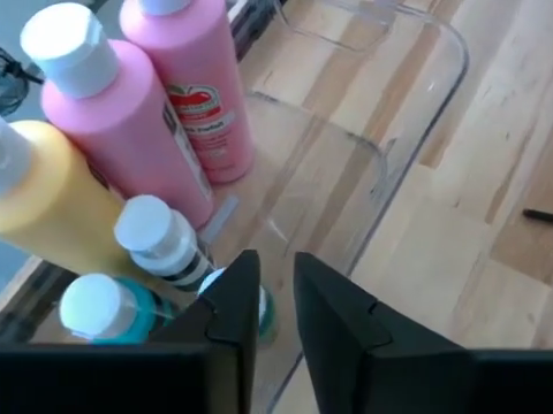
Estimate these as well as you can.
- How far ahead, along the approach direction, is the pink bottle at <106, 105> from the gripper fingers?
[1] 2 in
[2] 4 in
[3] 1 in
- 1
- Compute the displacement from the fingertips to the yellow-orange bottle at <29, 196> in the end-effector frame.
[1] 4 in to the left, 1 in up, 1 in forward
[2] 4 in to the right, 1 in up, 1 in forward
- 1
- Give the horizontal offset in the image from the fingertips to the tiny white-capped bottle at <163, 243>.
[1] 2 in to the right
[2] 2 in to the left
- 2
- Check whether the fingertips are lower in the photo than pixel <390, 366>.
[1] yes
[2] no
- 2
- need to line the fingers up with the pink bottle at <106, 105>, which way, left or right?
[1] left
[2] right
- 1
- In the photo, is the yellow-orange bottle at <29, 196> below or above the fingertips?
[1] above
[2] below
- 1
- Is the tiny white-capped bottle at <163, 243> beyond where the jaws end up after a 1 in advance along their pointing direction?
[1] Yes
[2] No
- 1
